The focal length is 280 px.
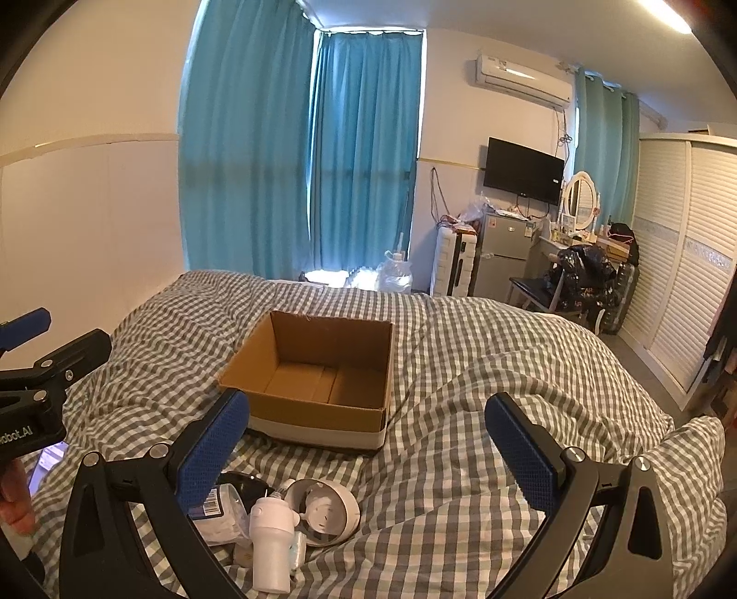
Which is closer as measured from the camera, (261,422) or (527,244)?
(261,422)

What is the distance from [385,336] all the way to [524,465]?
1.324 feet

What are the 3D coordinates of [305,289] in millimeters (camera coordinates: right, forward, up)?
(-172, 762, 55)

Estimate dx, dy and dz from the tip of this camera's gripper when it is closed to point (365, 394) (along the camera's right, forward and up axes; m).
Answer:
(-0.006, 0.330, -0.104)

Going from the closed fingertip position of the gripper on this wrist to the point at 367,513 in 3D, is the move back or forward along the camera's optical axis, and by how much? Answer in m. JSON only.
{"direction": "forward", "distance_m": 0.108}

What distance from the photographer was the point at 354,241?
2535 millimetres

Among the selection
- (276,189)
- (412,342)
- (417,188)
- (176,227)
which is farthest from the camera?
(417,188)

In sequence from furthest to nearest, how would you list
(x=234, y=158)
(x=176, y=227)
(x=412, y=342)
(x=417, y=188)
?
1. (x=417, y=188)
2. (x=234, y=158)
3. (x=176, y=227)
4. (x=412, y=342)

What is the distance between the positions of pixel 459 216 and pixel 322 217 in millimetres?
1209

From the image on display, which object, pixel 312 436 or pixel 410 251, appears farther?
pixel 410 251

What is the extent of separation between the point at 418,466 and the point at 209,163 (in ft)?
4.603

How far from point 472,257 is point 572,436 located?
1.810m

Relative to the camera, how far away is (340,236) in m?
2.530

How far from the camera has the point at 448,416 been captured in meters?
0.360

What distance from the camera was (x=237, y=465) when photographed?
0.996ft

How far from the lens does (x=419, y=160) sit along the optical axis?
2.122 metres

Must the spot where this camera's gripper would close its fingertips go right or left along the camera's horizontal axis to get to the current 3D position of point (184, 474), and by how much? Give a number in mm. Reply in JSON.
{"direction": "left", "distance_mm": 50}

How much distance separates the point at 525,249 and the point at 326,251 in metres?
1.730

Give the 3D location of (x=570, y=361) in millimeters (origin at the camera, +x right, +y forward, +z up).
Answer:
(370, 419, -96)

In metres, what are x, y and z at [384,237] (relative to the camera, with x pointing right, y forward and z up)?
(0.145, 2.505, 0.646)

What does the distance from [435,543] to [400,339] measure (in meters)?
0.437

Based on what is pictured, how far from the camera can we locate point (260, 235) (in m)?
1.682

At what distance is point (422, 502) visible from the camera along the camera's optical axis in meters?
0.222

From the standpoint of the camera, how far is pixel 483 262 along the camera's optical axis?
1.995m

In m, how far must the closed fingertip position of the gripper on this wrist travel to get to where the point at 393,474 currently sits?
0.219

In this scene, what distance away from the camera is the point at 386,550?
0.168m

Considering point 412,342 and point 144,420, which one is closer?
point 144,420
